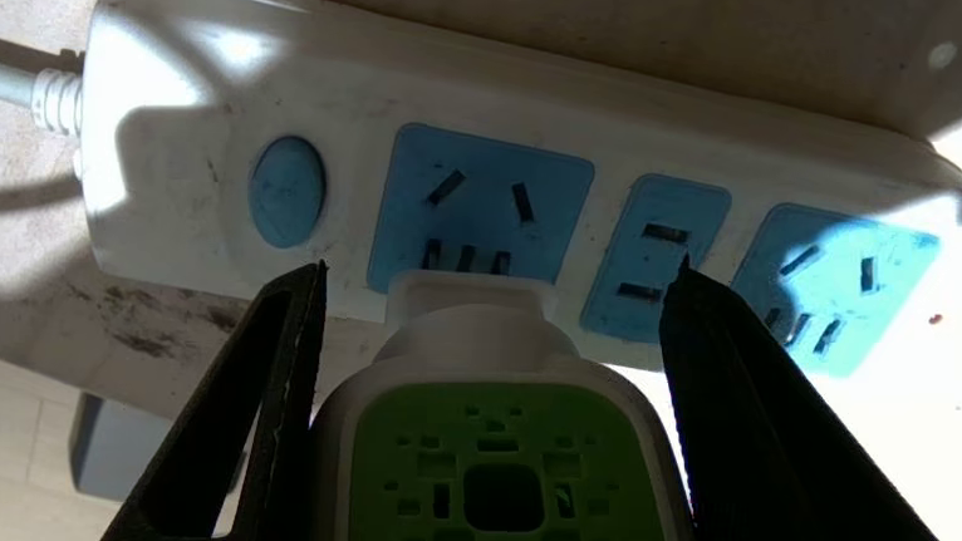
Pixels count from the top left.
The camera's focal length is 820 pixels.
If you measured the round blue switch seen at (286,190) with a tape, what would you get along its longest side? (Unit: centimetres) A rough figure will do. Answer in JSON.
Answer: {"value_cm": 2}
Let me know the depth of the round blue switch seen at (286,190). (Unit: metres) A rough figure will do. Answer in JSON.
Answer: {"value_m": 0.14}
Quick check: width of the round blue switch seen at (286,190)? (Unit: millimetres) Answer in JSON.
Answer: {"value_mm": 13}
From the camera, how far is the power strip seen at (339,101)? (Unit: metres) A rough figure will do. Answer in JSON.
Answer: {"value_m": 0.13}
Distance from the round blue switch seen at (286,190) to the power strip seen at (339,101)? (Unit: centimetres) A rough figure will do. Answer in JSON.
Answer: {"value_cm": 2}
